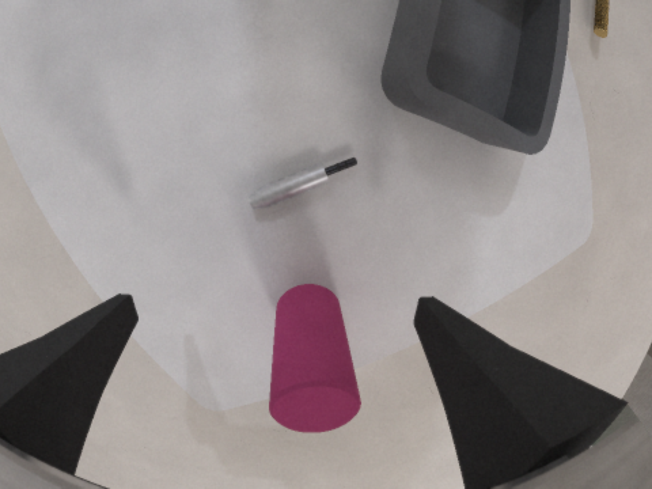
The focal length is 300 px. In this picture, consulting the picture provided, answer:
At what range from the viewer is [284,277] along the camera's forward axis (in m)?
0.148

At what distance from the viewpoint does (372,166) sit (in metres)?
0.130

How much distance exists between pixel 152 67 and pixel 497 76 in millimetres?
158

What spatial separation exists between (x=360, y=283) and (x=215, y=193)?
8.4 cm

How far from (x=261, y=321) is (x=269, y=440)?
13.3 centimetres

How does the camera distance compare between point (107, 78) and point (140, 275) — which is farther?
point (140, 275)

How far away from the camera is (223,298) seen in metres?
0.149

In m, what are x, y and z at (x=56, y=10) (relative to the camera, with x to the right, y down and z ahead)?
(-0.134, -0.122, 0.074)

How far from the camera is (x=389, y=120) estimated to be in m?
0.122

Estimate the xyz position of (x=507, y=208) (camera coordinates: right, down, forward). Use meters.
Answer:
(0.100, -0.019, 0.145)

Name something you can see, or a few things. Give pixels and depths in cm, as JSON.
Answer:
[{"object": "tray", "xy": [481, 67], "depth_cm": 11.1}, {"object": "plug", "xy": [296, 184], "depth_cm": 12.0}, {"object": "cylinder", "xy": [311, 363], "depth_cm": 9.9}]

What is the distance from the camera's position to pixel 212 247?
137 millimetres

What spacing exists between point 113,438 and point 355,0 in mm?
398

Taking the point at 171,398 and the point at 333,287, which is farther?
the point at 171,398

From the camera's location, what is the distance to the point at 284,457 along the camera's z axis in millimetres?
225

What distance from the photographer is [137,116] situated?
0.108 metres

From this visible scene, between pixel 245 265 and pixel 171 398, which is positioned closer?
pixel 245 265

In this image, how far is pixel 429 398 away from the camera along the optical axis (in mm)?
205
